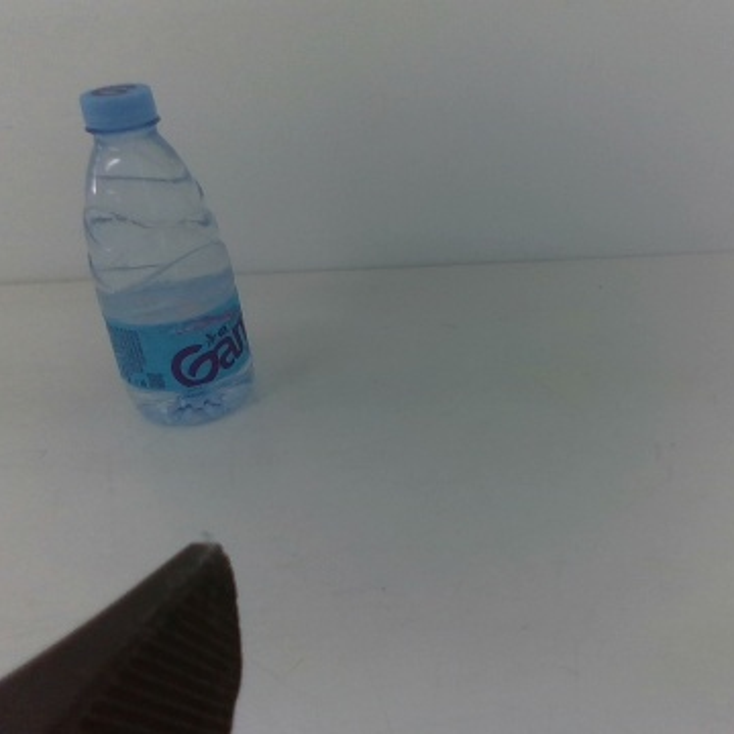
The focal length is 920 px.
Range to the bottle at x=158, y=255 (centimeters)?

About 44.0 cm.

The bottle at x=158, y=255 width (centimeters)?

Looks like 6.1 cm.

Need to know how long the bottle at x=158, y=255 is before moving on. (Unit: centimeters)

About 16.9 cm.

